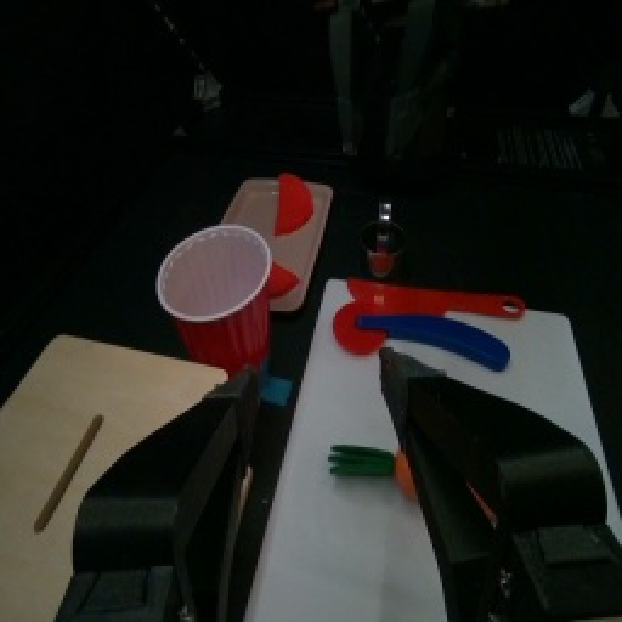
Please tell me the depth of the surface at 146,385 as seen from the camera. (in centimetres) 25.1
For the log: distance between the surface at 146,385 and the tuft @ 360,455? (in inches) 6.6
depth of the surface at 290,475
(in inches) 12.7
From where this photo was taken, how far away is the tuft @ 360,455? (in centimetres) 31.0
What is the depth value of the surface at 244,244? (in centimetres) 34.7
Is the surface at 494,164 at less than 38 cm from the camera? no
